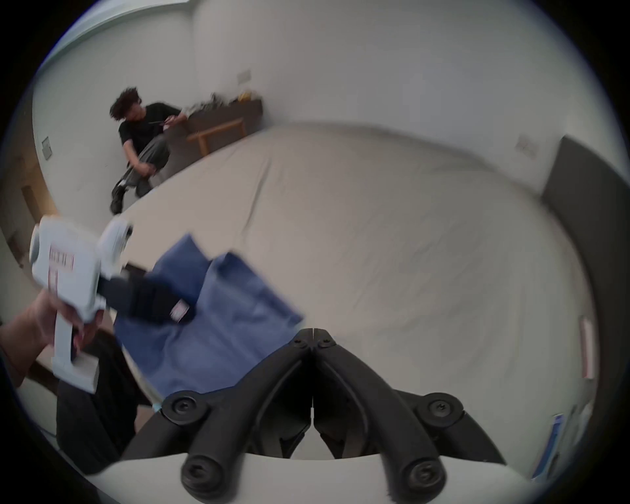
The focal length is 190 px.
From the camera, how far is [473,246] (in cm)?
31.2

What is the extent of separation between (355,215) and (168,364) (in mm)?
426

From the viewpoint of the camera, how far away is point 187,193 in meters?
0.540

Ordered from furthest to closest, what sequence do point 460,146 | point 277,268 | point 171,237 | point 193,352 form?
1. point 460,146
2. point 171,237
3. point 277,268
4. point 193,352

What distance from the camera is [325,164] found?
1.901 ft

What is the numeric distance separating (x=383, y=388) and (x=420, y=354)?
0.203 meters

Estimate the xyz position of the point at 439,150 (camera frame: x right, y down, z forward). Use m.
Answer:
(0.680, -0.558, 0.767)

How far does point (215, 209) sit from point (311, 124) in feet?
3.531

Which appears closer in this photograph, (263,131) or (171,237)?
(171,237)

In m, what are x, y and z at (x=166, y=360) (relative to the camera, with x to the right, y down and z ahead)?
(-0.206, 0.150, 0.175)

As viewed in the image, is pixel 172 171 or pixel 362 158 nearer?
pixel 362 158

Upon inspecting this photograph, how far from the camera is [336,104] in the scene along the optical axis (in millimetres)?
1021

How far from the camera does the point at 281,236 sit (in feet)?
1.164

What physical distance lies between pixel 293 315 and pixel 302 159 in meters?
0.565

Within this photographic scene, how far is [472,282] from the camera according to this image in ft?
0.845

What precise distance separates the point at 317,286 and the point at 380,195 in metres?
0.301

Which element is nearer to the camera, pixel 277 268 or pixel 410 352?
pixel 410 352

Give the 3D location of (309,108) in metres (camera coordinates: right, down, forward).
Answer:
(-0.042, -1.077, 1.129)

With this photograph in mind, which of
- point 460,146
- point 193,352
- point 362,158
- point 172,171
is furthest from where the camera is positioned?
point 172,171

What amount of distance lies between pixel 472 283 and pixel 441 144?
1.075 m

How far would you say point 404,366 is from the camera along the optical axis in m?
0.191

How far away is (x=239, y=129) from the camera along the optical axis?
1144mm

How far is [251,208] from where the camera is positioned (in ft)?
1.400
